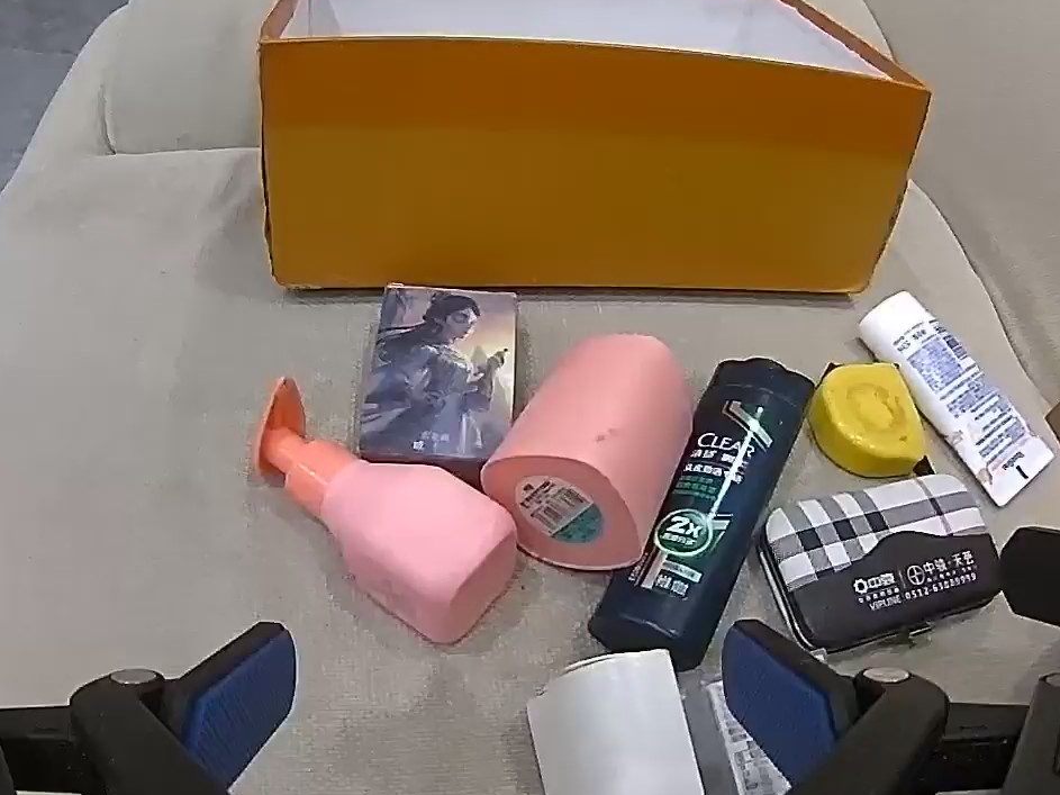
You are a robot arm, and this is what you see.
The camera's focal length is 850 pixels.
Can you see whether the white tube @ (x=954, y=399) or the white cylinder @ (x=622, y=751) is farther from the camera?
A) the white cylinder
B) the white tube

B

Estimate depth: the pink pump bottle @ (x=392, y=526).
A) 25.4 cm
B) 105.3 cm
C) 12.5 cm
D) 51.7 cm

A

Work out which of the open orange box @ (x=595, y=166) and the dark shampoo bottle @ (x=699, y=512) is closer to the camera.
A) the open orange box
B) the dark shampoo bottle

B

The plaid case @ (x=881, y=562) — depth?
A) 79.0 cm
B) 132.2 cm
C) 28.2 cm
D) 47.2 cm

C

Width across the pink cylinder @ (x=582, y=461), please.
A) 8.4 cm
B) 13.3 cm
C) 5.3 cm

C

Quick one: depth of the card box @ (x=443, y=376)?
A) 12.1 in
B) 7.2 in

A

